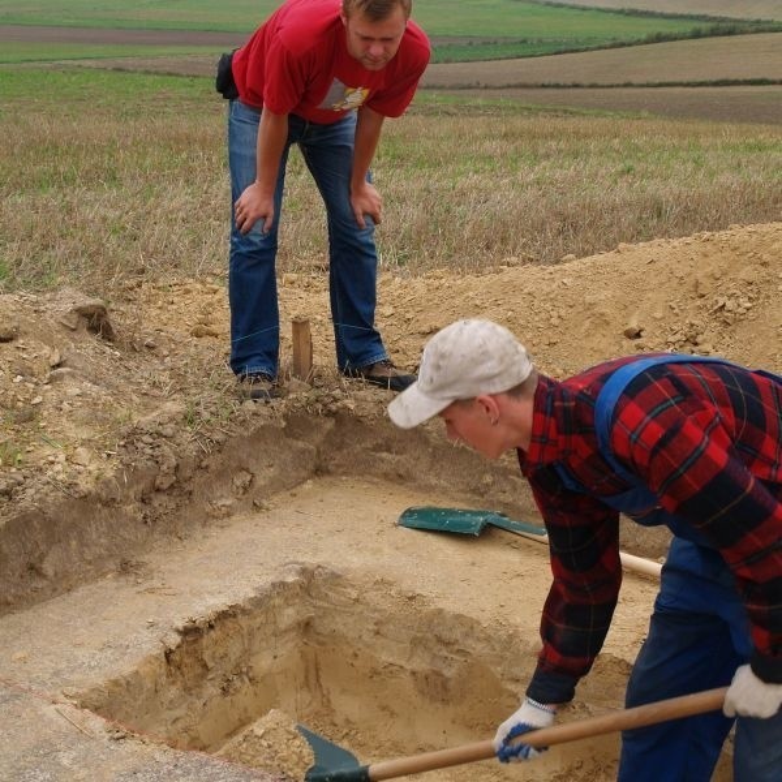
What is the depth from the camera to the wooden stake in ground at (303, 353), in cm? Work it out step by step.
Edges: (301, 317), (303, 381)
Physical span parallel to the image plane ≈ 31.6 cm
Span in the image = sqrt((303 - 301)^2 + (381 - 317)^2) = 64 px
Focal length ≈ 1190 px
Depth = focal length * physical span / span in the image = 1190 * 31.6 / 64 = 587.6 cm
